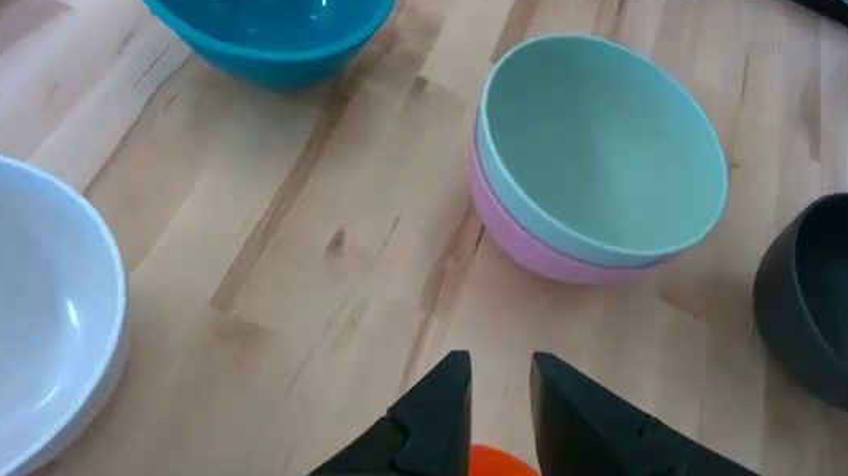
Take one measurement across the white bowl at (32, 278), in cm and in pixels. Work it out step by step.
True size ≈ 12.7 cm
Edge pixels: (32, 168), (32, 468)
Apparent size = 468 − 168 = 300 px
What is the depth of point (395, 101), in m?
0.37
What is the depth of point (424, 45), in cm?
40.1
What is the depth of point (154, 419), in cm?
26.0
